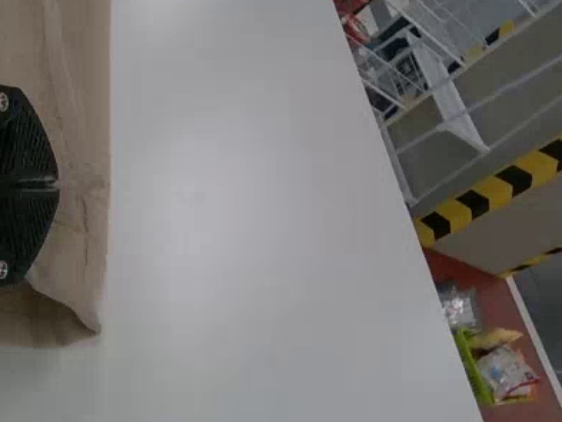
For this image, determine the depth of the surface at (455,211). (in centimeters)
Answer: 244.0 cm
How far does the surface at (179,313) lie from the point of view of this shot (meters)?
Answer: 0.330 m
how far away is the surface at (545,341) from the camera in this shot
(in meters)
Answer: 3.029 m
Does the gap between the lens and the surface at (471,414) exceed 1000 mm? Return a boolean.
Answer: false
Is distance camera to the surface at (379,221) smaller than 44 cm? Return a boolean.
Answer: false
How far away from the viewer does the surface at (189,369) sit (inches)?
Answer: 12.4 in
